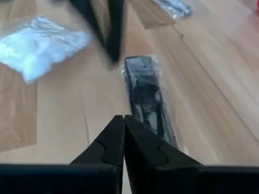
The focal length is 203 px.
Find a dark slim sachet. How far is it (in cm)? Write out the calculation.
Pixel: (148, 97)
Opposite edges: (130, 107), (163, 99)
Size in pixels = sqrt((163 - 130)^2 + (107 - 99)^2) = 34 px
True size ≈ 3.0 cm
Depth = focal length * true size / size in pixels = 203 * 3.0 / 34 = 17.9 cm
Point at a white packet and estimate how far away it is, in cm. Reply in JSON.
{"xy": [32, 45], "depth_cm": 20.2}
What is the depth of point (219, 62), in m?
0.198
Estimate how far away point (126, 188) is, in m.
0.138
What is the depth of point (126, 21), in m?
0.258
